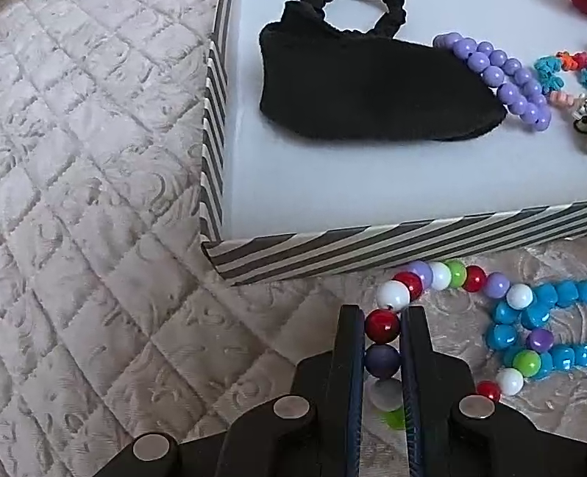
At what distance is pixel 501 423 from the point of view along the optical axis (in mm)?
71

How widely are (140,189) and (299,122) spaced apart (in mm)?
79

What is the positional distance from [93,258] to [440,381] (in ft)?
0.505

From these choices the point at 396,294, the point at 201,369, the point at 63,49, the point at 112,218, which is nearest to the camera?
the point at 396,294

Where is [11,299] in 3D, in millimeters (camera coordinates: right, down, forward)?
(-133, 29, 181)

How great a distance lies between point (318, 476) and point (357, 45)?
151 mm

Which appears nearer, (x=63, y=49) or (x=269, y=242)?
(x=269, y=242)

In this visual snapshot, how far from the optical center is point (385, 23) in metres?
0.219

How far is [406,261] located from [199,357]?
0.273ft

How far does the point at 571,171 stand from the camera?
177mm

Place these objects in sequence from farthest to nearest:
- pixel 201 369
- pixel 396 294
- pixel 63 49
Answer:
pixel 63 49
pixel 201 369
pixel 396 294

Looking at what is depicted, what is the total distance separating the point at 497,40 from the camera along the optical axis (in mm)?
219

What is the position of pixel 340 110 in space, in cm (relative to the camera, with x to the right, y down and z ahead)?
(1.8, -5.0, 17.3)

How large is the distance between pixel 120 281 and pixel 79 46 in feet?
0.595

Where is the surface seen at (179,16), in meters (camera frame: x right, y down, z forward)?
(-0.078, -0.138, 0.260)

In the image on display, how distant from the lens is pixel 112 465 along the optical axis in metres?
0.068

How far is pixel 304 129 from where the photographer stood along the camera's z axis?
18.3 cm

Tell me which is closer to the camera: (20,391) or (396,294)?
(396,294)

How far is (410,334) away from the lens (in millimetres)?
104

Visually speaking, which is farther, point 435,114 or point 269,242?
point 435,114

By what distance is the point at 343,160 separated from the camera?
0.190 meters

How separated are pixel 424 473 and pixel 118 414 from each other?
123 millimetres

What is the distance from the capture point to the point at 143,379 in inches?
6.19
